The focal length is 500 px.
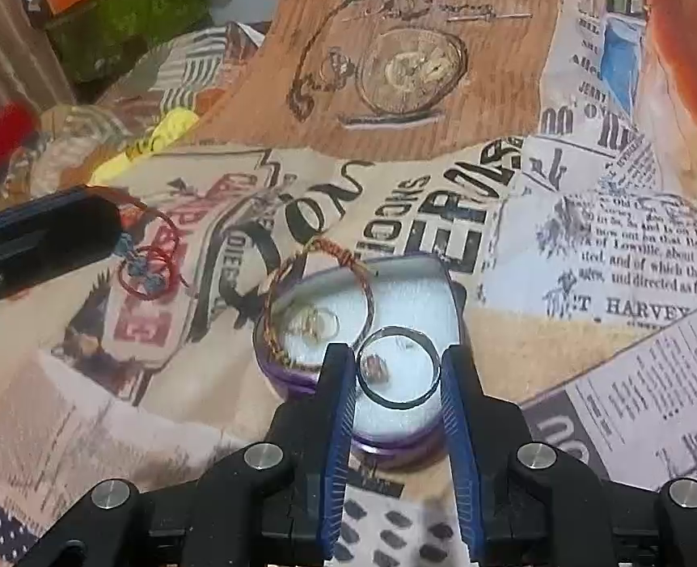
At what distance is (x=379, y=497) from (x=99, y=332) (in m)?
0.21

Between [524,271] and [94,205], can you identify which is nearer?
[94,205]

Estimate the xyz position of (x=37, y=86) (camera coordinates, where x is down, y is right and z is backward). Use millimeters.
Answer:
(-695, -1178, -1492)

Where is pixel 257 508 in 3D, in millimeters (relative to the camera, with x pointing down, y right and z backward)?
(35, -14, -71)

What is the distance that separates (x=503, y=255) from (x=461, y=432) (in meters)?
0.20

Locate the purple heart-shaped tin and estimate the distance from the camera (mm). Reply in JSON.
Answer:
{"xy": [318, 318], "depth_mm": 244}

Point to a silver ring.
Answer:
(397, 366)

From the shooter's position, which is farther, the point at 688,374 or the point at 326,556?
the point at 688,374

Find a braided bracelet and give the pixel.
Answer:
(324, 261)

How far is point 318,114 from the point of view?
0.53 metres

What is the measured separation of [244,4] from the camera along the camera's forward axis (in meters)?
1.59

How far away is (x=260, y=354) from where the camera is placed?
0.752ft

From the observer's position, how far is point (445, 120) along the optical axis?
473 mm

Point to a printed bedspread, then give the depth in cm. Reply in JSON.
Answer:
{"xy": [648, 230], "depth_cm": 25.3}

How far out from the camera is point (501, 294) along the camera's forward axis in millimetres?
257

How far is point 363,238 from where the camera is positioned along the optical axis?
0.30 meters

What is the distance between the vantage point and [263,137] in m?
0.54

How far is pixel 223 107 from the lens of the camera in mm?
598

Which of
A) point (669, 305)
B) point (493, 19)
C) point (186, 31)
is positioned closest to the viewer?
point (669, 305)

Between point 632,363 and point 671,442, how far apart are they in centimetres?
4.6

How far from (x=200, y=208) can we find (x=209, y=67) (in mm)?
749
